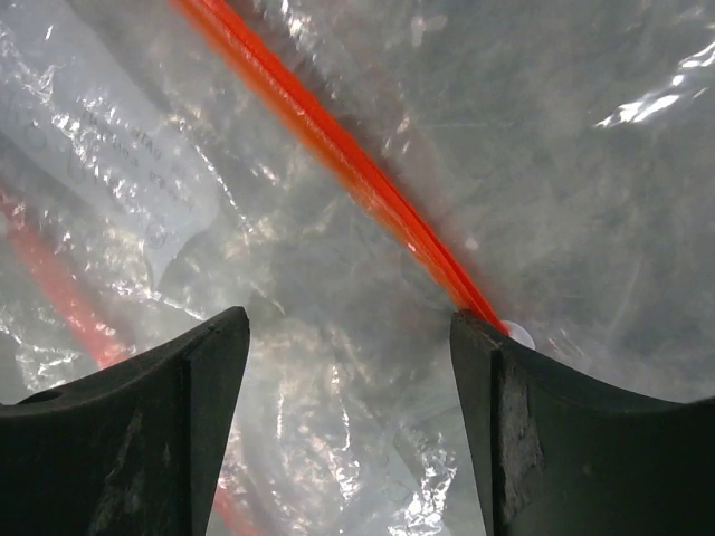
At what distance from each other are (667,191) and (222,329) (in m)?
0.135

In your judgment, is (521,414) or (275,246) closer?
(521,414)

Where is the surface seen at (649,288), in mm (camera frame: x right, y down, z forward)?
(88, 7, 135)

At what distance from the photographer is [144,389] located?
3.23 inches

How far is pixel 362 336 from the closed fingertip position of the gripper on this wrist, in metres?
0.013

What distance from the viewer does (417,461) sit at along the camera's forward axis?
167mm

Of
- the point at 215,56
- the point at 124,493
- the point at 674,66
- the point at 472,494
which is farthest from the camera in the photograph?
the point at 472,494

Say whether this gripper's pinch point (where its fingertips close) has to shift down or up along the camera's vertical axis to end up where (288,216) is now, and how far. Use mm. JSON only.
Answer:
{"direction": "up", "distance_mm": 34}

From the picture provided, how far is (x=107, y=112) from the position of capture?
0.513ft

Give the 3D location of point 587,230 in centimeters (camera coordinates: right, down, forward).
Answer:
(6.8, -1.1, 13.4)

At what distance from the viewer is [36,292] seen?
184 millimetres

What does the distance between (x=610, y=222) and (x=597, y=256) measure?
1.1cm

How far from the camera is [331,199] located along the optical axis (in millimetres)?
148

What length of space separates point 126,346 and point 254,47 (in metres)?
0.129

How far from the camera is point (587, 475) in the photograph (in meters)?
0.061

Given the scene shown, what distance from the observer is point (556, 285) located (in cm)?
14.0

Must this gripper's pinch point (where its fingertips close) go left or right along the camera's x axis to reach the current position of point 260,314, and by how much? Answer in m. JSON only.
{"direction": "left", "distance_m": 0.036}

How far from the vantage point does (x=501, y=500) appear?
0.318ft

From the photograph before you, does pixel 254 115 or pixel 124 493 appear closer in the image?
pixel 124 493

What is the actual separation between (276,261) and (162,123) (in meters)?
0.063

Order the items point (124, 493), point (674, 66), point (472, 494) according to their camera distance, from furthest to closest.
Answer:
1. point (472, 494)
2. point (674, 66)
3. point (124, 493)

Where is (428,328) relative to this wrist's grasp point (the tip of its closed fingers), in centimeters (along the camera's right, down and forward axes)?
(2.5, 0.5, 0.3)

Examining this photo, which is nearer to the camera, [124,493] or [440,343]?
[124,493]

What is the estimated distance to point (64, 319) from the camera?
18.5 centimetres

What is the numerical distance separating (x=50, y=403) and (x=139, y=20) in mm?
131

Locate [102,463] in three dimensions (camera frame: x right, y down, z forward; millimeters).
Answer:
(-41, 31, 68)

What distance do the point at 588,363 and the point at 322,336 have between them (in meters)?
0.092
